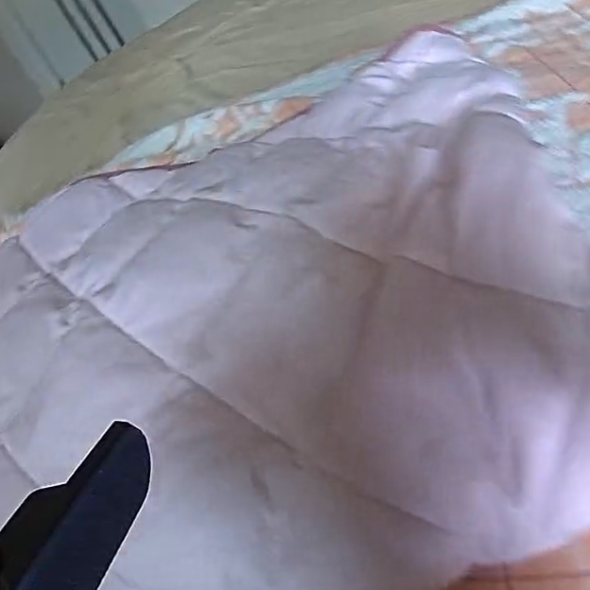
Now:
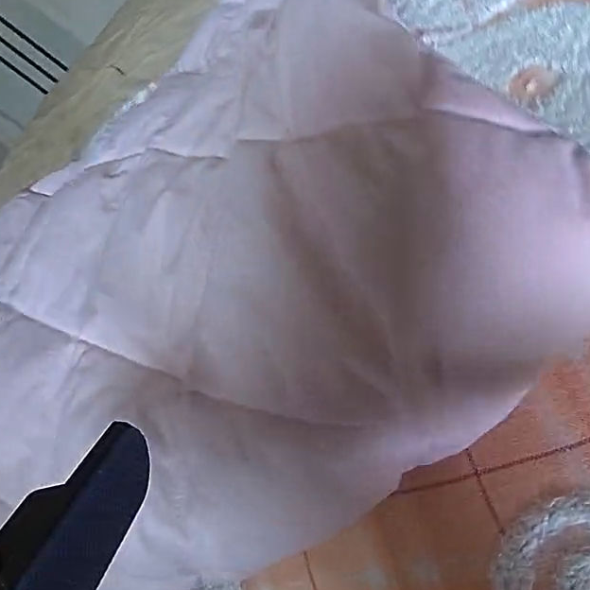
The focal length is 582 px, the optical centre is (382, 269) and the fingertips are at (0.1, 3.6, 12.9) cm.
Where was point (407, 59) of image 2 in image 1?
[581, 253]
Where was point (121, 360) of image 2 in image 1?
[235, 414]
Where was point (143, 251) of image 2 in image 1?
[278, 321]
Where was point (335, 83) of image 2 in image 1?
[514, 252]
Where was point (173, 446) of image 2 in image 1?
[279, 506]
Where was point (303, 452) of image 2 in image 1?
[389, 535]
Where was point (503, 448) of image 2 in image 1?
[535, 564]
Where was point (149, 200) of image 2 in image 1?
[292, 273]
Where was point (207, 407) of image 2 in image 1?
[323, 484]
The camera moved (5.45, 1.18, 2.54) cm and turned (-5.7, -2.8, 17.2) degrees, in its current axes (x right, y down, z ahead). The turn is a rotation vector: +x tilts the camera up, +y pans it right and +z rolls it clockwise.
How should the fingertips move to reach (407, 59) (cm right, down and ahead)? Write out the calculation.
In image 1: (581, 253)
Lens distortion: small
Corrected for the turn = (581, 253) rotated by (5.7, 2.8, -17.2) degrees = (593, 130)
Shift in x = 593 - 407 = 186 px
Pixels from centre = 593 - 382 = 211 px
Depth = (focal length * move right - pixels from centre * move ahead) / shift = (582 * 5.45 - 211 * 2.54) / 186 = (3171.9 - 535.94) / 186 = 2635.96 / 186 = 14.2 cm
Right of the camera ~ 0.6 cm
Down from the camera ~ -5.4 cm
From the fingertips = (right, down, depth) - fingertips = (0.6, -5.4, 14.2) - (0.1, 3.6, 12.9) = (0.5, -9.0, 1.3) cm
Between the fingers? no
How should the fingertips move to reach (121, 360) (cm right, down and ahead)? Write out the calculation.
In image 1: (235, 414)
Lens distortion: too large to triangulate
Estimated depth ~ 16.5 cm
Right of the camera ~ -8.0 cm
Down from the camera ~ 2.8 cm
From the fingertips = (right, down, depth) - fingertips = (-8.0, 2.8, 16.5) - (0.1, 3.6, 12.9) = (-8.1, -0.8, 3.6) cm
Between the fingers? no
